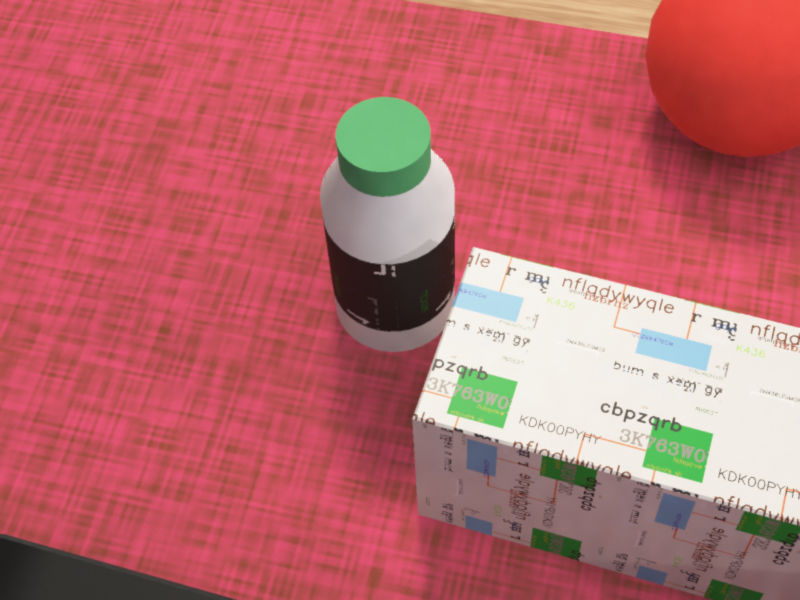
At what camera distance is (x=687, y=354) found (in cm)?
40.5

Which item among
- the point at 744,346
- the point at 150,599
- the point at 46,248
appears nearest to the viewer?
the point at 744,346

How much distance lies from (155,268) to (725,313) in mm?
222

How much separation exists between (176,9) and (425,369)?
0.694 ft

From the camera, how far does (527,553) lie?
452 mm

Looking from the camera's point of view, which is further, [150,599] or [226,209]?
[226,209]

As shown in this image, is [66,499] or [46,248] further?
[46,248]

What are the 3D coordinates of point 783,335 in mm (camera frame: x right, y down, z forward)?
(117, 11, 407)

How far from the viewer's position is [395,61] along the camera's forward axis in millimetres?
569

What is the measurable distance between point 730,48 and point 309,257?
0.573 feet

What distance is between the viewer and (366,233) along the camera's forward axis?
1.424 feet

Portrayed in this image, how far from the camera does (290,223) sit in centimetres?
52.7

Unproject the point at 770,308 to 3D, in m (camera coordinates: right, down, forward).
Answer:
(0.138, 0.003, 0.499)

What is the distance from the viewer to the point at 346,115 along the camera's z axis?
425 mm

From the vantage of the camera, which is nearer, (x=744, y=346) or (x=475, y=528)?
(x=744, y=346)

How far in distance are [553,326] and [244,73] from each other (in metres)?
0.219

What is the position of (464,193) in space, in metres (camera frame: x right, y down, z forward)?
(0.026, -0.042, 0.531)

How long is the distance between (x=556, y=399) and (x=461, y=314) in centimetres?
4.1

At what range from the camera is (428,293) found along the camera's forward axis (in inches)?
18.40

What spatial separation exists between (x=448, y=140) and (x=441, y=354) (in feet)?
0.526

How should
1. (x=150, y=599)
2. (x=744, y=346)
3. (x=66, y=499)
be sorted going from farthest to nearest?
(x=66, y=499)
(x=150, y=599)
(x=744, y=346)

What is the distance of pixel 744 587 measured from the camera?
42.4 centimetres

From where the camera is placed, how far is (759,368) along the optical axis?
0.401m
